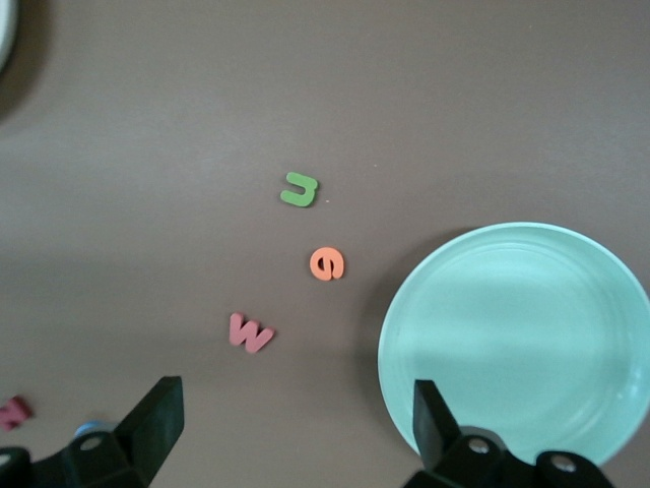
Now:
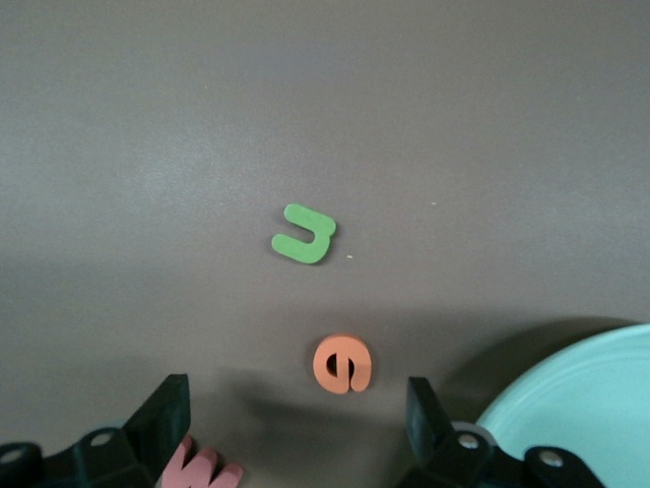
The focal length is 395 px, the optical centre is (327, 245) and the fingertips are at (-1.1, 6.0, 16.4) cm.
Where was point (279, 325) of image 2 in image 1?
[288, 244]
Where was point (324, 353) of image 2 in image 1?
[316, 258]
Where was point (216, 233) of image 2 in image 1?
[247, 193]
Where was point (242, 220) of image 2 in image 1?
[261, 184]
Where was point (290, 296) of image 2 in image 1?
[294, 226]
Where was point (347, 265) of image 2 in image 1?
[326, 206]
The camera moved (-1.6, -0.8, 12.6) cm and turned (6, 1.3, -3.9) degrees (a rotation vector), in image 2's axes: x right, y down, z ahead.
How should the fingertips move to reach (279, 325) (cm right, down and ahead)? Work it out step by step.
Same point in image 1: (288, 244)
Lens distortion: small
Corrected for the turn = (288, 244) rotated by (-6, -1.3, 3.9) degrees = (277, 283)
Shift in y = 283 - 325 = -42 px
Pixels from centre = 283 - 245 = 38 px
Depth = (focal length × move down - pixels from centre × move ahead) / shift = (395 × (-0.8) - 38 × 12.6) / (-42) = (-316 - 478.8) / (-42) = -794.8 / (-42) = 18.9 cm
Right of the camera = (x - centre x) × depth / focal length = (279 - 327) × 18.9 / 395 = -2.3 cm
Down from the camera = (y - centre y) × depth / focal length = (325 - 245) × 18.9 / 395 = 3.8 cm
From the fingertips = (right, down, depth) - fingertips = (-2.3, 3.8, 18.9) - (-1.1, 6.0, 16.4) = (-1.2, -2.2, 2.5) cm
Is that point where the fingertips would close? no
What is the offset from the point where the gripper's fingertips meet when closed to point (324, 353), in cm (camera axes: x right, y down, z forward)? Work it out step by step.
Same point in image 1: (316, 258)
Lens distortion: small
Corrected for the turn = (316, 258) rotated by (-6, -1.3, 3.9) degrees = (305, 299)
Shift in y = 299 - 353 = -54 px
Pixels from centre = 299 - 245 = 54 px
Depth = (focal length × move down - pixels from centre × move ahead) / shift = (395 × (-0.8) - 54 × 12.6) / (-54) = (-316 - 680.4) / (-54) = -996.4 / (-54) = 18.5 cm
Right of the camera = (x - centre x) × depth / focal length = (324 - 327) × 18.5 / 395 = -0.1 cm
Down from the camera = (y - centre y) × depth / focal length = (353 - 245) × 18.5 / 395 = 5.1 cm
From the fingertips = (right, down, depth) - fingertips = (-0.1, 5.1, 18.5) - (-1.1, 6.0, 16.4) = (1.0, -0.9, 2.1) cm
Is that point where the fingertips would close? no
